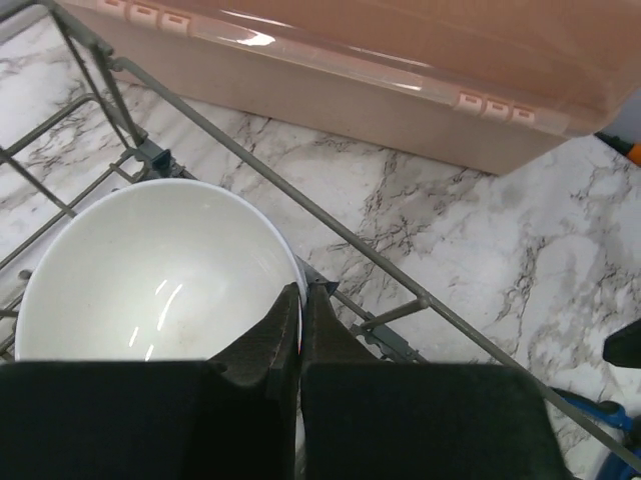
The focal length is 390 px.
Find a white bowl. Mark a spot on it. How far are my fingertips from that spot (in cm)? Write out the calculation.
Where the fingertips would meet: pixel (305, 294), depth ≈ 14.9 cm
White bowl: pixel (150, 271), depth ≈ 18.0 cm
Ahead = object depth − fingertip depth = 18.0 − 14.9 = 3.1 cm
Right of the fingertips ≈ -7.3 cm
Down from the fingertips ≈ -0.7 cm
Total distance = √(ahead² + right² + down²) = √(3.1² + (-7.3)² + (-0.7)²) = 8.0 cm
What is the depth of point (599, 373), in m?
0.343
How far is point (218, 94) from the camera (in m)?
0.337
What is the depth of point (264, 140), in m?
0.360
